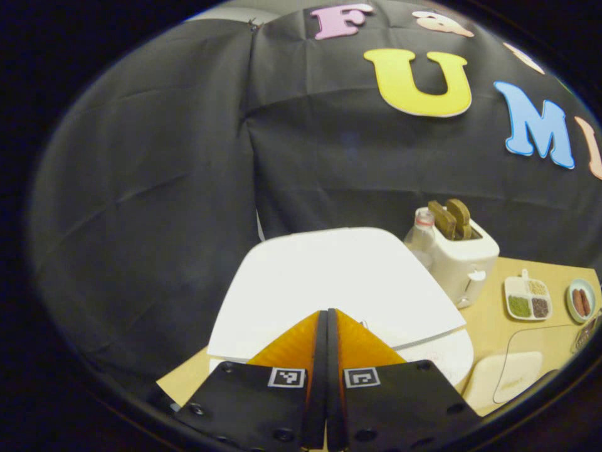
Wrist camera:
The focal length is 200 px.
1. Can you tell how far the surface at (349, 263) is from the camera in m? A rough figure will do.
0.25 m
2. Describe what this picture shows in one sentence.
A wrist or gripper camera looks over a light wooden table with a large white board, a white toaster-like appliance and small dishes of food, in front of a dark cloth backdrop with colorful letters.
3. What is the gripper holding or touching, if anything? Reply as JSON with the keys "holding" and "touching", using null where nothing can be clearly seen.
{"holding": null, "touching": null}
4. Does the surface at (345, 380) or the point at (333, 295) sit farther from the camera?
the point at (333, 295)
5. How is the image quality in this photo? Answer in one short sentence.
The image is fairly bright and clear in the middle, with wide-angle distortion and dark corners.
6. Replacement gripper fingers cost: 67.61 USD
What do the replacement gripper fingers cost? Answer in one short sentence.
The replacement gripper fingers cost 67.61 USD.
